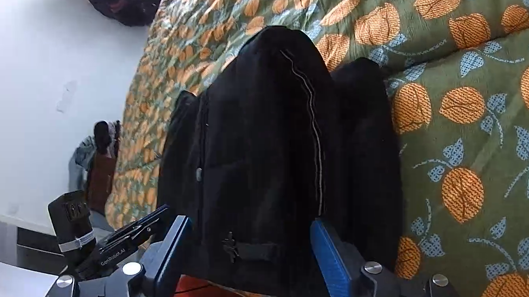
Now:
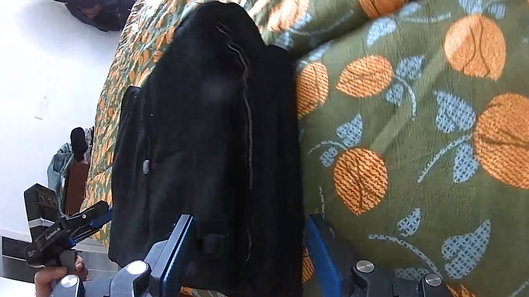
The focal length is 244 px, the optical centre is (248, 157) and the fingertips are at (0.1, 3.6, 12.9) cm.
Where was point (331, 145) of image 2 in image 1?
[439, 164]
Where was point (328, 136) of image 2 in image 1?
[435, 155]
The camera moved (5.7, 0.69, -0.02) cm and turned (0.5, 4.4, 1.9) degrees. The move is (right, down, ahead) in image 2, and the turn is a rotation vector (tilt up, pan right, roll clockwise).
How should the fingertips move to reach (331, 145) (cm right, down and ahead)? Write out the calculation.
Match in image 1: (439, 164)
Lens distortion: too large to triangulate
Depth by eye ≈ 11.3 cm
Right of the camera ≈ 4.0 cm
Down from the camera ≈ -0.6 cm
Offset = (right, down, depth) - fingertips = (4.0, -0.6, 11.3) - (0.1, 3.6, 12.9) = (3.9, -4.2, -1.6) cm
Between the fingers? no
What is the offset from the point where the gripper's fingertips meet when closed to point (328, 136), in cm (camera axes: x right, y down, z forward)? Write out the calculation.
Match in image 1: (435, 155)
Lens distortion: too large to triangulate
Depth by eye ≈ 11.5 cm
Right of the camera = (x - centre x) * depth / focal length = (328 - 248) * 11.5 / 244 = 3.8 cm
Down from the camera = (y - centre y) * depth / focal length = (136 - 157) * 11.5 / 244 = -1.0 cm
Offset = (right, down, depth) - fingertips = (3.8, -1.0, 11.5) - (0.1, 3.6, 12.9) = (3.7, -4.6, -1.4) cm
Between the fingers? no
